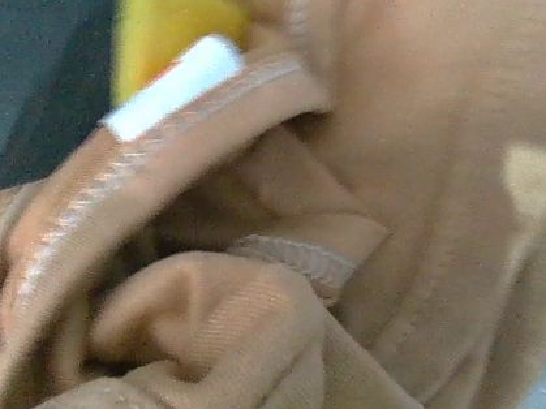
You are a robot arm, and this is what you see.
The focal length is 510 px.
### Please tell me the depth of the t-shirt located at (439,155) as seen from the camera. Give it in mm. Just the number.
101

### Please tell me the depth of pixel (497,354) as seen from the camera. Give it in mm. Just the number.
104

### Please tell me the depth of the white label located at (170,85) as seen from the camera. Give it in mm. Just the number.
87

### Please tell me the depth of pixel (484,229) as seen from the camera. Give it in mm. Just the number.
99

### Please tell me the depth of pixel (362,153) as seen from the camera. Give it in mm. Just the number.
106

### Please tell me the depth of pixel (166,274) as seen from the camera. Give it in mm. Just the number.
74

